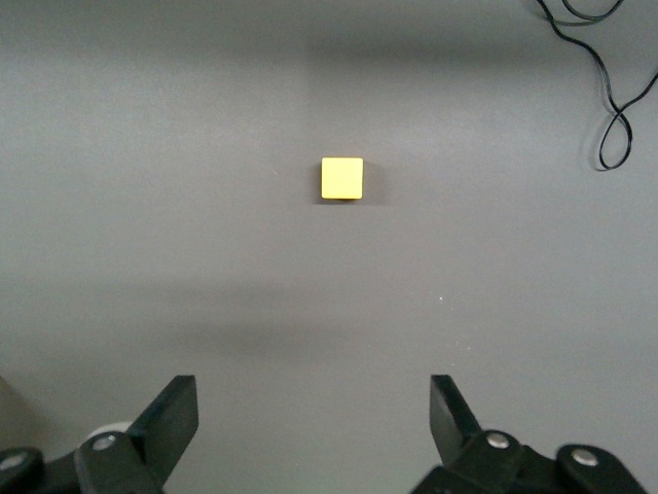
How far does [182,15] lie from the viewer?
51.4cm

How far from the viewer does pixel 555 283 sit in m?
0.549

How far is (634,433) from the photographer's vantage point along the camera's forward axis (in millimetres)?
580

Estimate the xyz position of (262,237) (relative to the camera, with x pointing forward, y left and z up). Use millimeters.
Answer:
(559, 97, 16)

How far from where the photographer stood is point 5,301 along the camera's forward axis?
0.596 metres

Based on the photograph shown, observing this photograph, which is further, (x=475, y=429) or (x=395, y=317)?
(x=395, y=317)

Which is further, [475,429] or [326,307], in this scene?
[326,307]

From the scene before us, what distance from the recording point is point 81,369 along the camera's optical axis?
1.997 ft

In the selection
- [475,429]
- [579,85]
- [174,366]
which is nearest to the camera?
[475,429]

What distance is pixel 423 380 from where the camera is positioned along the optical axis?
0.584 meters

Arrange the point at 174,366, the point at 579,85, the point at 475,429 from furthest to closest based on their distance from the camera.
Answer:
1. the point at 174,366
2. the point at 579,85
3. the point at 475,429

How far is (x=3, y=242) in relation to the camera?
580mm

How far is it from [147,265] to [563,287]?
591 millimetres

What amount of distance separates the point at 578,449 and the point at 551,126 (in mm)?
518

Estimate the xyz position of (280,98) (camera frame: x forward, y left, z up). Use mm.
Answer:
(525, 68, 199)

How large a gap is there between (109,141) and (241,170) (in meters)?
0.188

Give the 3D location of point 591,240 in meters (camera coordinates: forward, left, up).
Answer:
(0.537, -0.354, 0.011)

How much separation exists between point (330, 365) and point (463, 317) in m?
0.204

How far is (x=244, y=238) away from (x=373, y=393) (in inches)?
11.71

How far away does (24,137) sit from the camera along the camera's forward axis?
21.72 inches

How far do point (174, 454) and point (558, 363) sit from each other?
587 mm

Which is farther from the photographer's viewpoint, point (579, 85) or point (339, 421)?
point (339, 421)

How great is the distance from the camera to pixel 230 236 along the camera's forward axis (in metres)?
0.561
